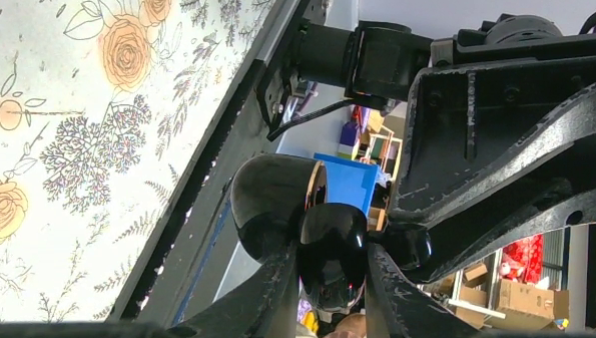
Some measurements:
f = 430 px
**Tell me how far into the scene pixel (510, 195) sits, measured from the camera.**
6.4 in.

**I need the actual distance from pixel (392, 237) to pixel (555, 309), not the on-screen one.**
162.5 in.

**How do pixel (392, 237) and pixel (50, 254) compare, which is closer to the camera?**
Pixel (392, 237).

**the depth at pixel (224, 251)?**
17.4 in.

**please estimate depth for pixel (532, 316)**
136.3 in.

